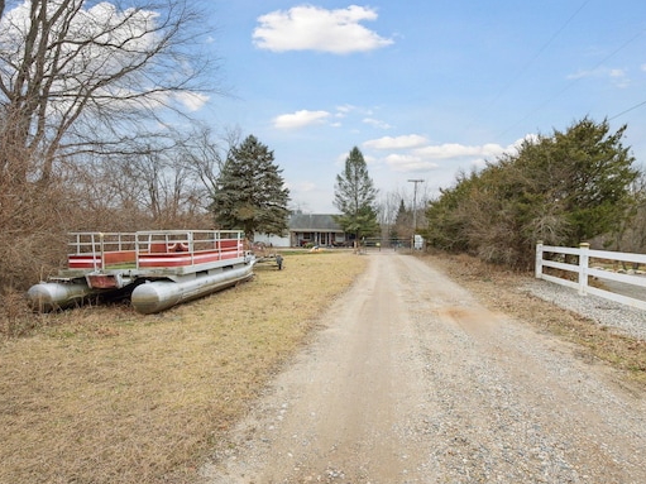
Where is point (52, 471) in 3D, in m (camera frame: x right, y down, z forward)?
(-1.70, 1.45, 2.58)

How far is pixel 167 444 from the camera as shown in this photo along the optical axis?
293 centimetres

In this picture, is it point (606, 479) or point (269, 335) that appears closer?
point (606, 479)

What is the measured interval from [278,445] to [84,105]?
12.4 m

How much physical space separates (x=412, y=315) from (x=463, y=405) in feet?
13.2

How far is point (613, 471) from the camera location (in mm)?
2559

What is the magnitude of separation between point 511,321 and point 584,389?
10.5ft

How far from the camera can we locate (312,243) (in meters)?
52.9

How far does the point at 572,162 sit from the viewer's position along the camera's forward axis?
11858 millimetres

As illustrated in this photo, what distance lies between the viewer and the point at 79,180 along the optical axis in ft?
32.9

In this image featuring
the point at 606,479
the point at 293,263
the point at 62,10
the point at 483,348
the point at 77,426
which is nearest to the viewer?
the point at 606,479

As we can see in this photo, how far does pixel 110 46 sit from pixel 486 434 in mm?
14315

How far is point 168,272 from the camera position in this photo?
8228 mm

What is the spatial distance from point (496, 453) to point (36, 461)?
3.13 m

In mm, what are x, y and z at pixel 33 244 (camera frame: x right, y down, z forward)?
(-5451, 55, 7828)

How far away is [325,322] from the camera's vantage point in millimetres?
7032

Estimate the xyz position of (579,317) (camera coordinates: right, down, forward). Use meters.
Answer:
(4.72, 1.40, 7.23)

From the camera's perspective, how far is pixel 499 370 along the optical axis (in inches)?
178

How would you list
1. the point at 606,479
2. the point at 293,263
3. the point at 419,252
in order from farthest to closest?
1. the point at 419,252
2. the point at 293,263
3. the point at 606,479

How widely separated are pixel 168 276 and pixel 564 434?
23.7 ft

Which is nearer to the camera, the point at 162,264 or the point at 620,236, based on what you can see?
the point at 162,264

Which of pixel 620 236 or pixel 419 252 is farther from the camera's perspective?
pixel 419 252

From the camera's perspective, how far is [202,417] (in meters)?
3.35
